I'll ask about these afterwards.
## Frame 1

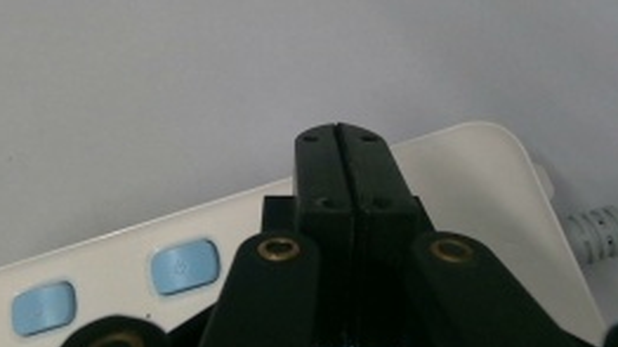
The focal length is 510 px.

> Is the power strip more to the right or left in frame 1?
left
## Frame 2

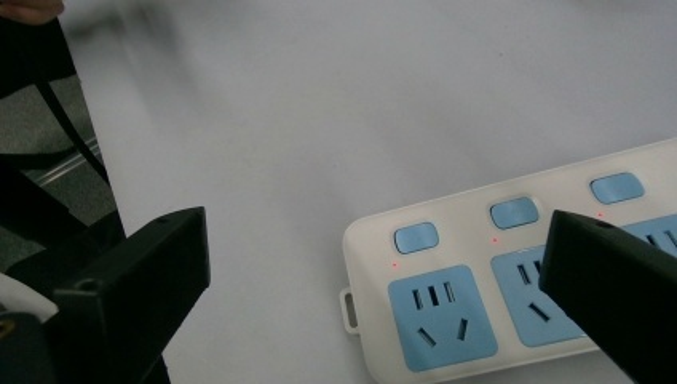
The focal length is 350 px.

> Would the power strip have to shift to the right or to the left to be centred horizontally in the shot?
left
